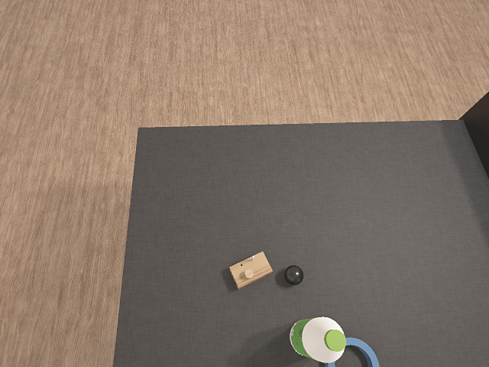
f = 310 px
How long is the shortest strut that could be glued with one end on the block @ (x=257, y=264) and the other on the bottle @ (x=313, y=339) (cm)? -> 11.3 cm.
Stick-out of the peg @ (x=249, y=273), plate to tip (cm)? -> 1.6 cm.
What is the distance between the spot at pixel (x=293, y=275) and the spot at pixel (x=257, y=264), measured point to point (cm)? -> 8.0 cm.
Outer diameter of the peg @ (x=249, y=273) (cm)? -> 1.8 cm.
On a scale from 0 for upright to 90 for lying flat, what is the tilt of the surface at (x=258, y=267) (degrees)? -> 90 deg.
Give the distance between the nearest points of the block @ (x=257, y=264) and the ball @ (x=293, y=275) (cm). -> 2.6 cm.
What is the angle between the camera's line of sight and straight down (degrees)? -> 25 deg.
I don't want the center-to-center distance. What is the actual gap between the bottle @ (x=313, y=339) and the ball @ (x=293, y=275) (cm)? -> 7.0 cm.
